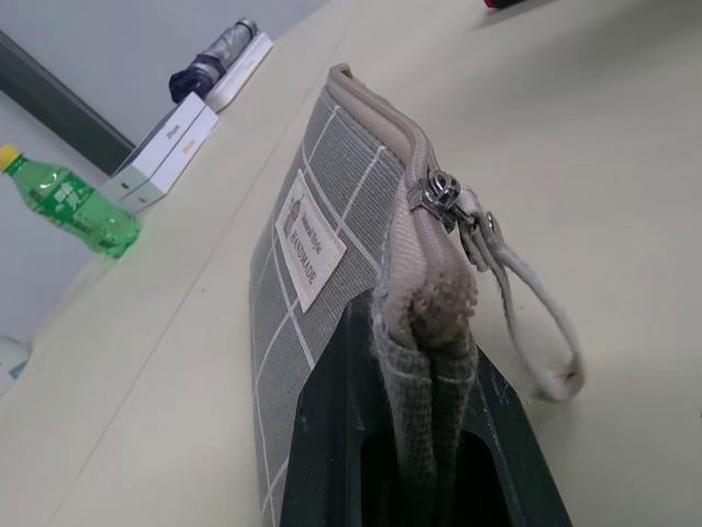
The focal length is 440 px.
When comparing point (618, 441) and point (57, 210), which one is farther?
point (57, 210)

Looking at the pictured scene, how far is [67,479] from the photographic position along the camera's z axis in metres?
0.24

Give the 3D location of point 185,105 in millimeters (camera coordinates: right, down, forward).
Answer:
(-219, -216, 575)

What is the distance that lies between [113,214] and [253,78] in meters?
0.31

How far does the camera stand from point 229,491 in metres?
0.16

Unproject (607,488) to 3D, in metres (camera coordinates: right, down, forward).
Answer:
(0.053, 0.046, 0.089)

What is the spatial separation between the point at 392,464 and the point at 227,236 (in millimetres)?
289

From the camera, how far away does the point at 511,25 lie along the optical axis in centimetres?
24.7

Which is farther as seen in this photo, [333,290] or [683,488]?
[333,290]

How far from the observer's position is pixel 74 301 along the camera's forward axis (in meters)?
0.49

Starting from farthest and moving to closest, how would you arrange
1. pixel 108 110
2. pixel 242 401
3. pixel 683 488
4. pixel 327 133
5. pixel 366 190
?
pixel 108 110 > pixel 242 401 > pixel 327 133 > pixel 366 190 > pixel 683 488

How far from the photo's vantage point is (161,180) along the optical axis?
0.53 metres

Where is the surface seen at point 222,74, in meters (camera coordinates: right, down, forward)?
(-0.190, -0.287, 0.638)

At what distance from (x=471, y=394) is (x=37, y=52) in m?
0.98

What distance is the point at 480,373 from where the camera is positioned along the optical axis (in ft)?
0.23

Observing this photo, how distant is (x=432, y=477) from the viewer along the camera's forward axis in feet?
0.20

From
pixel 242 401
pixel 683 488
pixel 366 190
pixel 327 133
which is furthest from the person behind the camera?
pixel 242 401

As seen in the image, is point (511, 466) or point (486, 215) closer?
point (511, 466)

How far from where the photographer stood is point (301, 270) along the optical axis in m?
0.14

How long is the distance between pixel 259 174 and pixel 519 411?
1.100ft

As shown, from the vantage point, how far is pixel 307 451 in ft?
0.20

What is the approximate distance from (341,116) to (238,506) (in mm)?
136

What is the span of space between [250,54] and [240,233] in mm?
485
